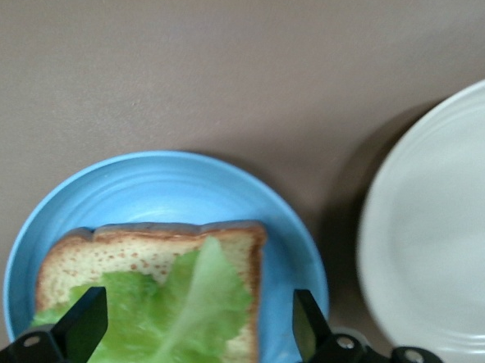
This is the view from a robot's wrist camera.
Would moving the gripper 1 centimeter in its pointing direction leave it still before the slice?
=> yes
Which way is the slice from the fingertips, left or right, and how far in centimetres? Roughly is fine. Leave out the unit. Positive means right.
=> -4
How far does the hand have to reach forward to get level with the lettuce leaf in centimetres? Roughly is fine. Leave out the unit.
=> 1
Is the lettuce leaf right of the gripper or left of it?
=> left
